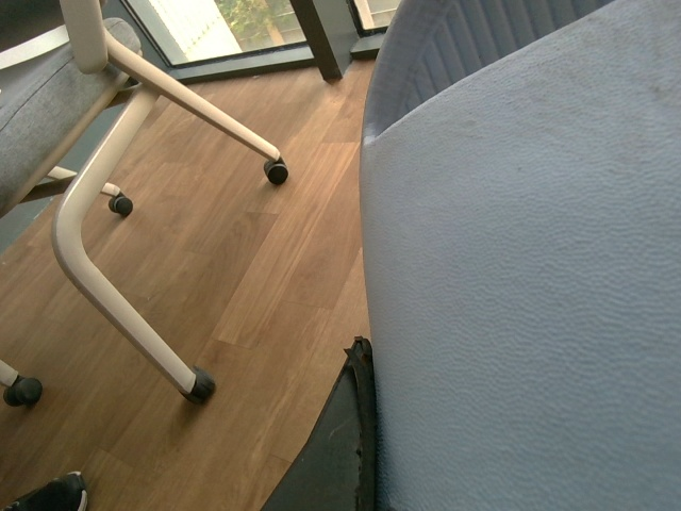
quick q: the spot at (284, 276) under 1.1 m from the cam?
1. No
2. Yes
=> 2. Yes
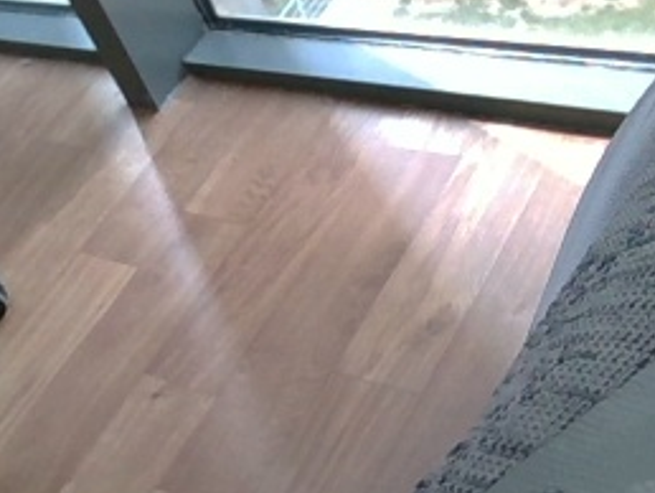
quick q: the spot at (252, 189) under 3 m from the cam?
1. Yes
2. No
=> 1. Yes
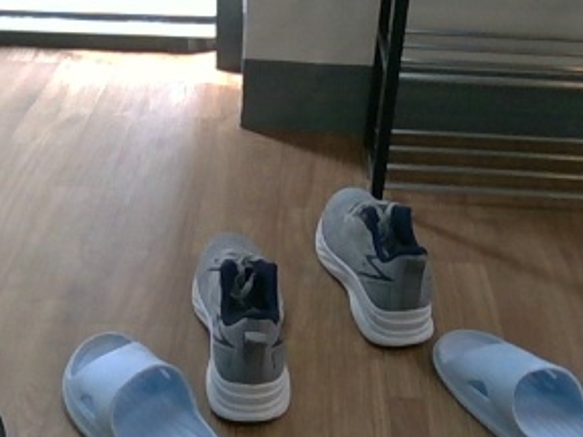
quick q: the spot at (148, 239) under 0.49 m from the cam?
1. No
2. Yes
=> 1. No
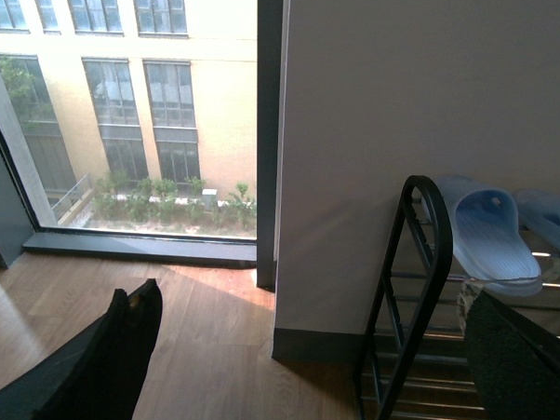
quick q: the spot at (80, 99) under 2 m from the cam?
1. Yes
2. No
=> 1. Yes
